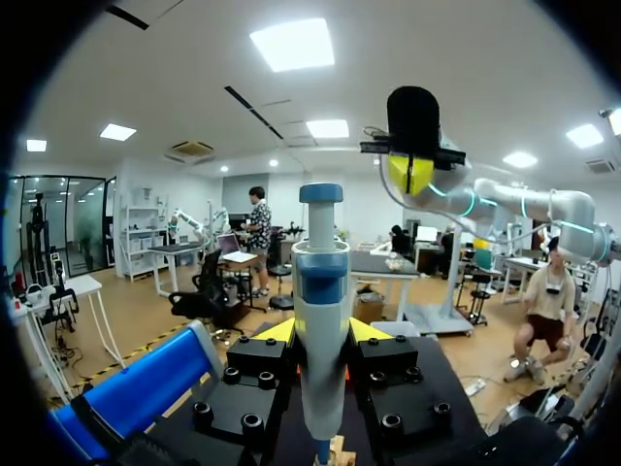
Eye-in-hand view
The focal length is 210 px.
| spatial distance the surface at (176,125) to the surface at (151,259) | 2.91 m |
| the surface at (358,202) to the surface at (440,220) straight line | 2.34 m |
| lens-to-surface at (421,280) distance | 4.15 m |
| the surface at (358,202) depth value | 5.24 m |
